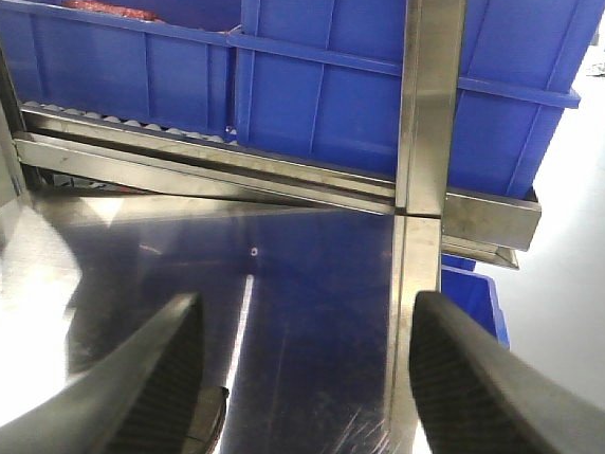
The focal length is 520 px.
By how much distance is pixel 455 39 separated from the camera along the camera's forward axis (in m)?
0.576

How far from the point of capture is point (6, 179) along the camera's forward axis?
81.9 centimetres

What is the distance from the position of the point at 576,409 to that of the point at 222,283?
0.526 m

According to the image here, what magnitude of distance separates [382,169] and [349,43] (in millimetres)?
189

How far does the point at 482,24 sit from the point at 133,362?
2.203 feet

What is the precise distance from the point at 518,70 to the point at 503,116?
6.3cm

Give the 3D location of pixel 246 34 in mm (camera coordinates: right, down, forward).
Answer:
(-77, -269, 722)

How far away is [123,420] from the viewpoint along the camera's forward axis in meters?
0.072

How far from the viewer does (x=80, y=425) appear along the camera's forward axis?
6.9 centimetres

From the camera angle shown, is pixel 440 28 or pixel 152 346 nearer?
pixel 152 346

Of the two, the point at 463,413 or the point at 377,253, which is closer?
the point at 463,413

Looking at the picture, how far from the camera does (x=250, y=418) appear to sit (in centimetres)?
42.9

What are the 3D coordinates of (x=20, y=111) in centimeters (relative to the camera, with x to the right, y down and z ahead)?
(-42.6, -17.5, 79.7)

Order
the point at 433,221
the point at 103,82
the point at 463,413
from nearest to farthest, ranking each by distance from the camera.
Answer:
the point at 463,413, the point at 433,221, the point at 103,82

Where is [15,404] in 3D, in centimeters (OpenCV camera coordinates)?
(-23.7, 14.7, 44.7)

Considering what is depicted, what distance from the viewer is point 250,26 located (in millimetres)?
715

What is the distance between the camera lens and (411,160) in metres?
0.663

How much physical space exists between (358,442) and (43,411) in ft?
1.205

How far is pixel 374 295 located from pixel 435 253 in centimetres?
10.8

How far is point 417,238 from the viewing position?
650 mm

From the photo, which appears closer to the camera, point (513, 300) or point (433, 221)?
point (433, 221)

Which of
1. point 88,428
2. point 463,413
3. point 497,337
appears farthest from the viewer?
point 497,337

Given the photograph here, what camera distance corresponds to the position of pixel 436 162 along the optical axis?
0.656 metres
